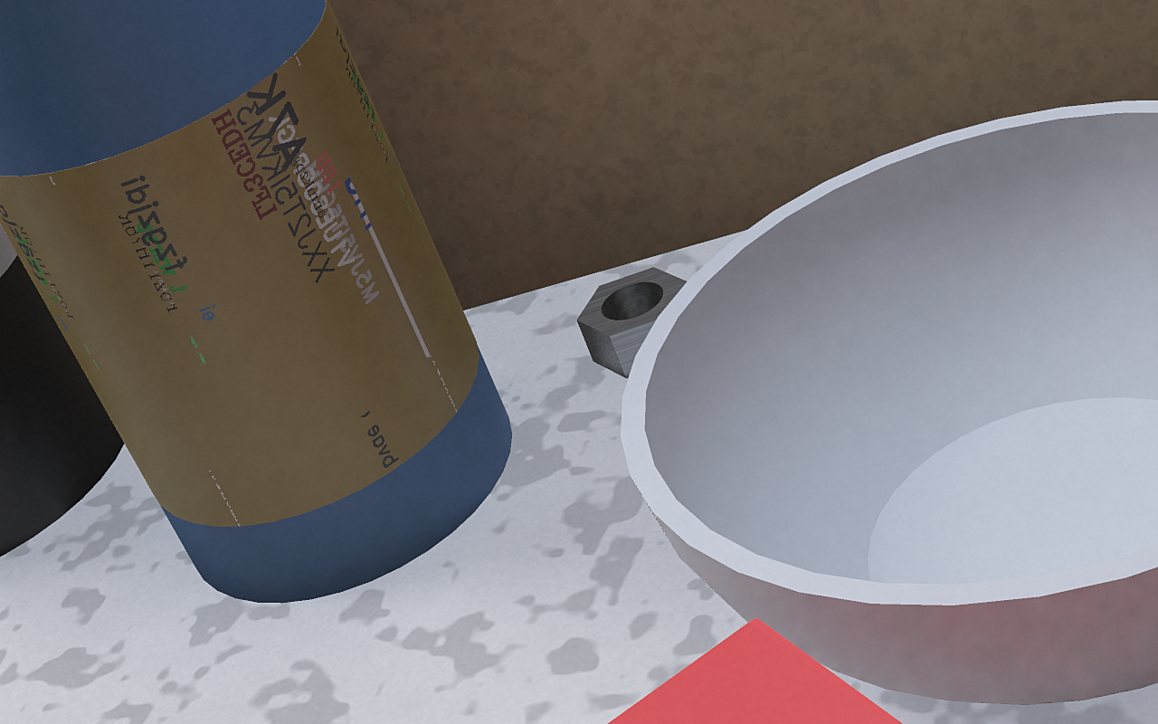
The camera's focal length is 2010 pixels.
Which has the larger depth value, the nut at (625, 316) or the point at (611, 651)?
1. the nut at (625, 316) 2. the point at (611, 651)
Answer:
1
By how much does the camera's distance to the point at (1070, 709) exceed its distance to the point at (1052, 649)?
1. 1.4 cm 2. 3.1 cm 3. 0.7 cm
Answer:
2
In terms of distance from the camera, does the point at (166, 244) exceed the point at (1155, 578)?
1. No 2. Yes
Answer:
2
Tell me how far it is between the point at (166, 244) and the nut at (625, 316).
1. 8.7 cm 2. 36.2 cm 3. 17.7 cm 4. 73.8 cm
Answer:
1
